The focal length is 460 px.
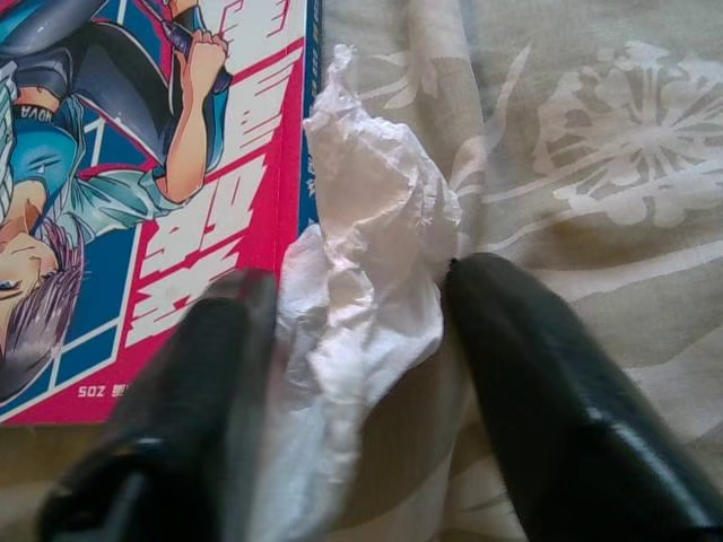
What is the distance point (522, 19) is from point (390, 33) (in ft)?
0.126

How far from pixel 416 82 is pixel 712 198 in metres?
0.079

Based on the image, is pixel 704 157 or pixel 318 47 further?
pixel 318 47

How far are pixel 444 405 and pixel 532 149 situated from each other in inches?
2.84

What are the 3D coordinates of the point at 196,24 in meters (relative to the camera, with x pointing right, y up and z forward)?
(-0.053, 0.077, 0.142)

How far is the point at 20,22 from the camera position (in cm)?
15.7

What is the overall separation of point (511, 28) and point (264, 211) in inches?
3.50

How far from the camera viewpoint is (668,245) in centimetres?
10.5

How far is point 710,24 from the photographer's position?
4.63 inches

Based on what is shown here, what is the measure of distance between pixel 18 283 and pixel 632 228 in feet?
0.544

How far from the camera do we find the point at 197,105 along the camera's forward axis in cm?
13.2

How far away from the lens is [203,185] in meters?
0.123

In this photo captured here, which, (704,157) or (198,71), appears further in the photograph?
(198,71)

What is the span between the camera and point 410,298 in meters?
0.097

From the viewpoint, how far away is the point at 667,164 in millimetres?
110

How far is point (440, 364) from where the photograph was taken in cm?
10.0

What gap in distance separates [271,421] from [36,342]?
0.079m

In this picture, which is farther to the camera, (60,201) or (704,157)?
(60,201)

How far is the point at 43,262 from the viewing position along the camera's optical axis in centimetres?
12.8

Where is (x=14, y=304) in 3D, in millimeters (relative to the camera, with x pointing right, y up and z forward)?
(-98, -10, 126)

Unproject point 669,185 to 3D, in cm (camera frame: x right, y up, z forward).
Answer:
(7.5, 2.0, 10.9)
